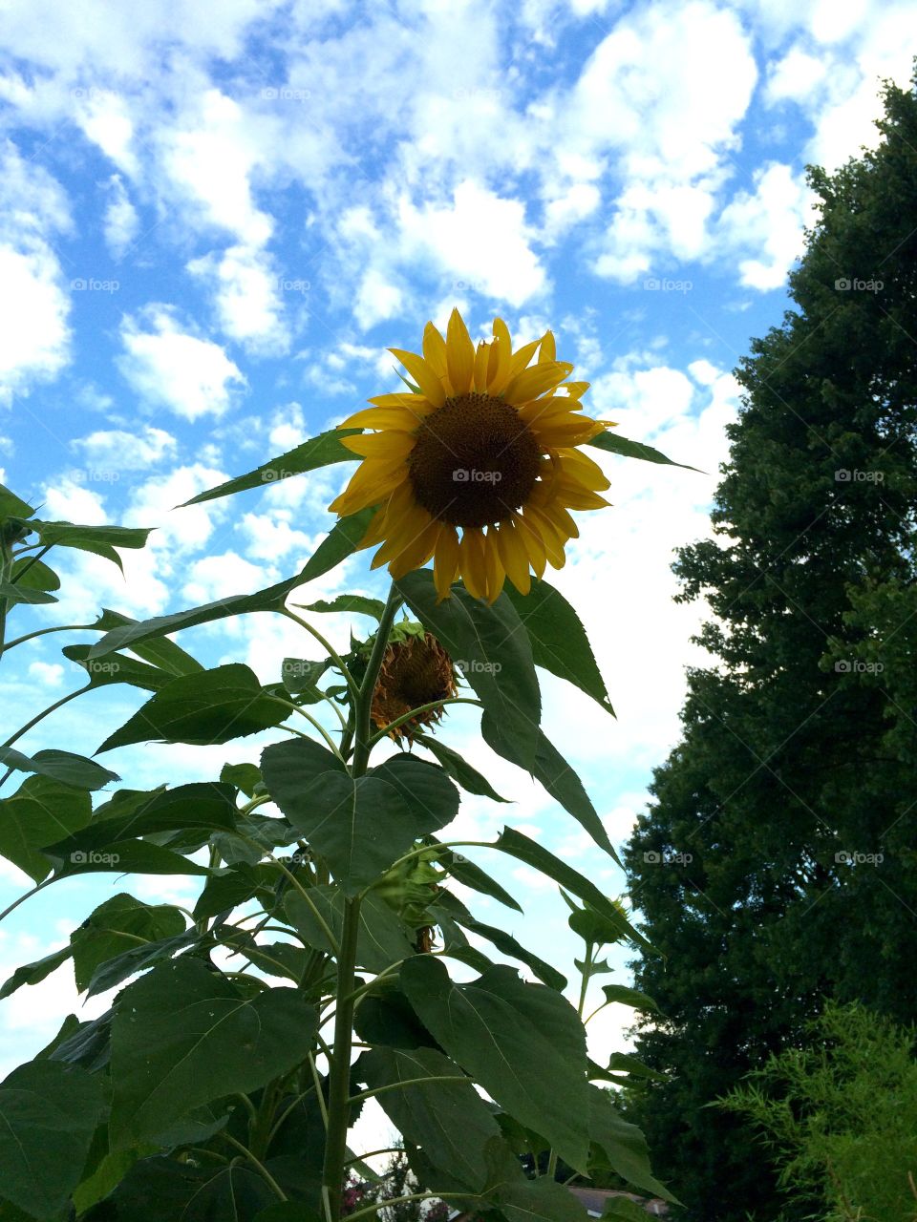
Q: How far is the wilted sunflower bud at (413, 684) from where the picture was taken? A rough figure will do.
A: The wilted sunflower bud at (413, 684) sits about 131 centimetres away.
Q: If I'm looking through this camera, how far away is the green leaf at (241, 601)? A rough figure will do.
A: Approximately 104 centimetres.
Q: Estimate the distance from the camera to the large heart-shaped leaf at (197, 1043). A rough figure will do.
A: Roughly 96 centimetres from the viewpoint.
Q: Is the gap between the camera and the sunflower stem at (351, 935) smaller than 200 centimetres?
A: Yes.
